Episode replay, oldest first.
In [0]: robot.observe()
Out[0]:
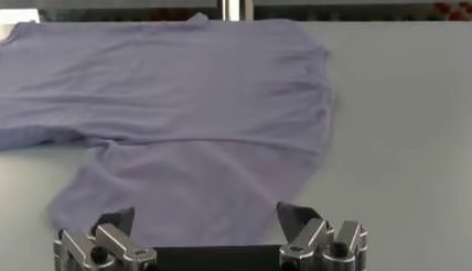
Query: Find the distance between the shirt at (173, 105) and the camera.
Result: 41.1 cm.
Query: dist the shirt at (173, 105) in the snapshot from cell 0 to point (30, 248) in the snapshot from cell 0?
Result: 21.5 cm.
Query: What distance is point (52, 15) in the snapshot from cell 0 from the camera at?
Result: 148.6 cm.
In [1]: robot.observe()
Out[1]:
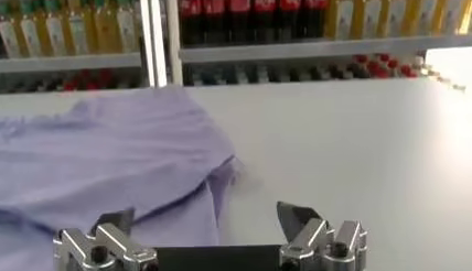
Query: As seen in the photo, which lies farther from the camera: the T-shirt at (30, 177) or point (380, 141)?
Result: Point (380, 141).
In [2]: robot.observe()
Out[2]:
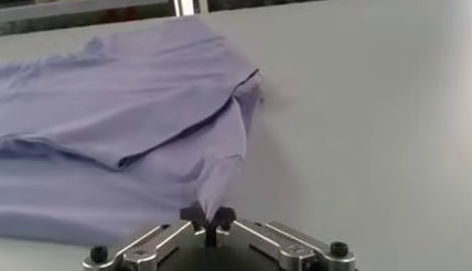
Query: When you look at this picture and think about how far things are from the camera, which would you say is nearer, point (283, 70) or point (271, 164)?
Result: Point (271, 164).
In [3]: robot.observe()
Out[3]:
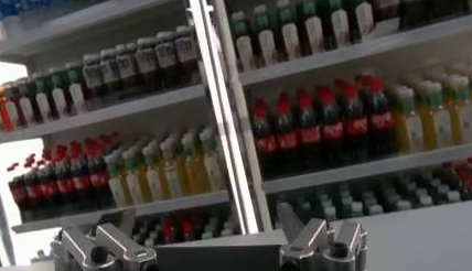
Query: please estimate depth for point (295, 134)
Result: 118.4 cm.
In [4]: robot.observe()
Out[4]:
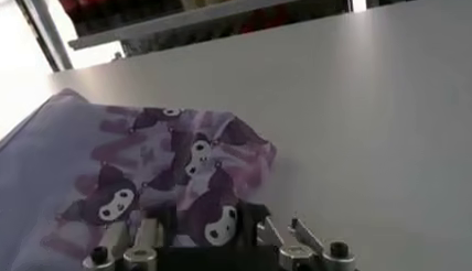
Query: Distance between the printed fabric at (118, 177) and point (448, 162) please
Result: 20.3 cm.
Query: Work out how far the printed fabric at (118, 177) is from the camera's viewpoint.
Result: 24.2 cm.
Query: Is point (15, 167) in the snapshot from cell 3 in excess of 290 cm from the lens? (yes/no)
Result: No.
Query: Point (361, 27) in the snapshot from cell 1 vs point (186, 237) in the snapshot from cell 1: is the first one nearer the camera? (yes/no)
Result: No.
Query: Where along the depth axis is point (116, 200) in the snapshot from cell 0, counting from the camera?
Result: 28.5 cm.
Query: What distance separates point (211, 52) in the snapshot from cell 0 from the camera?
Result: 53.7 cm.
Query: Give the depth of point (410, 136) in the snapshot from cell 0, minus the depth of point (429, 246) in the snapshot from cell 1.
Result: 8.1 cm.
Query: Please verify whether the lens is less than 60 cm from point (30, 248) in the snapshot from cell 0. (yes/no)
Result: Yes.
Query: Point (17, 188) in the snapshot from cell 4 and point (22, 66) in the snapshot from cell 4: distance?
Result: 226.4 cm.
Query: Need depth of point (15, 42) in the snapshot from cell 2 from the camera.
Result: 56.0 cm.
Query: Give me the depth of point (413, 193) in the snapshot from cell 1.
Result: 33.6 cm.
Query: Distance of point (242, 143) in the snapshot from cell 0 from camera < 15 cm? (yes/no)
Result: No.
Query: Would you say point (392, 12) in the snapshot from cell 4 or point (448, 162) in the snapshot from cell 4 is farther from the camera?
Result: Point (392, 12) in the snapshot from cell 4.
